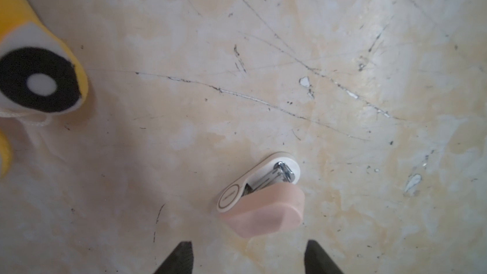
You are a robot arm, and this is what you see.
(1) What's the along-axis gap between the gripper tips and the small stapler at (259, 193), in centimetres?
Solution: 3.8 centimetres in the pointing direction.
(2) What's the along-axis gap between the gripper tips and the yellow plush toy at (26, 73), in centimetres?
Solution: 3.2 centimetres in the pointing direction.
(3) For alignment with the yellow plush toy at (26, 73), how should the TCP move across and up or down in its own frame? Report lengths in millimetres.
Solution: Shift 100 millimetres to the left and 73 millimetres up.
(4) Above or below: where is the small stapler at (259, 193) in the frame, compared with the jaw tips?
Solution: In the frame, the small stapler at (259, 193) is above the jaw tips.
